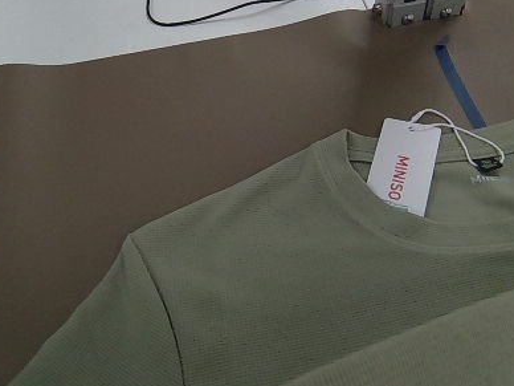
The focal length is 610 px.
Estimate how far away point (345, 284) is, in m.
0.37
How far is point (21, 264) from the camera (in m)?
0.40
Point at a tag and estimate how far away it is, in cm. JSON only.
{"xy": [408, 146], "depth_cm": 43.3}
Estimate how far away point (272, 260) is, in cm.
38.6
